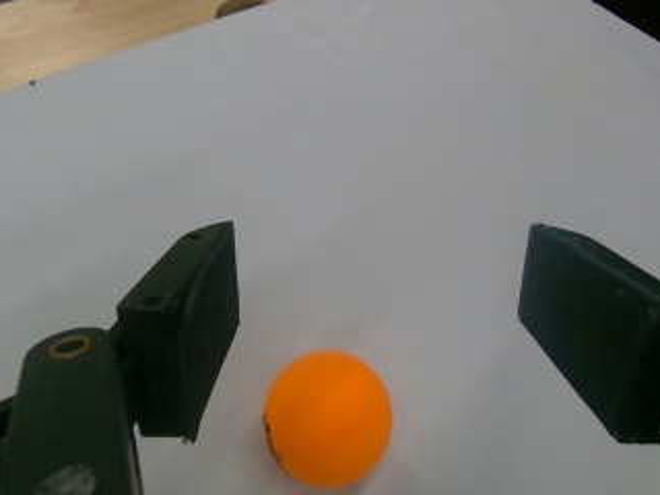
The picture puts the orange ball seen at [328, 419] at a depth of 12.7 centimetres.
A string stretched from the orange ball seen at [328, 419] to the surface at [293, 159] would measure 13.4 centimetres.
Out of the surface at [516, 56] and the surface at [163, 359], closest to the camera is the surface at [163, 359].
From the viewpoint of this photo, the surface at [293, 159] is 22.2 centimetres away.
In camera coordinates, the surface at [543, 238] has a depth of 9.6 centimetres.
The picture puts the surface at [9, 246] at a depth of 17.5 centimetres.
